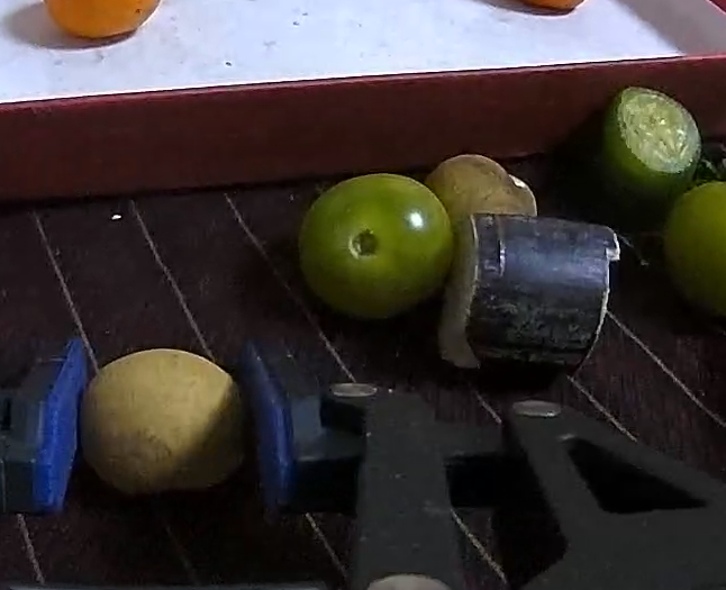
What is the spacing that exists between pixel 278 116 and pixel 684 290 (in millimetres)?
113

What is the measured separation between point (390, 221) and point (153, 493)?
0.074m

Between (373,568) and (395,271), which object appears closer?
(373,568)

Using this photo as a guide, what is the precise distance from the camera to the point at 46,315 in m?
0.181

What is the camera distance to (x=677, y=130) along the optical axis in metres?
0.226

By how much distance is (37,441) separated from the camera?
0.105 meters

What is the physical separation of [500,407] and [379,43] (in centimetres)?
16.1

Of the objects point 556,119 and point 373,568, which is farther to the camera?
point 556,119

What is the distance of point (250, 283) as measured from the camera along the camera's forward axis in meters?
0.198

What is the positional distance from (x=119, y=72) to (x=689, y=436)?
0.202 m

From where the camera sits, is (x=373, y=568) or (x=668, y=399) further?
(x=668, y=399)

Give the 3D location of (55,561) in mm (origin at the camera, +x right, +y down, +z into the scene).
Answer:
(-51, 48, 136)

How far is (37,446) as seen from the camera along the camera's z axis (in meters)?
0.103

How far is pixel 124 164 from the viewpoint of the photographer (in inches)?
7.87

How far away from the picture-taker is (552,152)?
24.6 cm

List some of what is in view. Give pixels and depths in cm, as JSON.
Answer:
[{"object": "red tray", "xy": [319, 139], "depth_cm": 21.3}, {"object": "small tan fruit", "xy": [164, 423], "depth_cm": 13.0}]

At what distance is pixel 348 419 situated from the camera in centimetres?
11.2

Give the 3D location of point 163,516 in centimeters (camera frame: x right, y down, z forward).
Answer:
(-3.4, 4.1, 14.6)
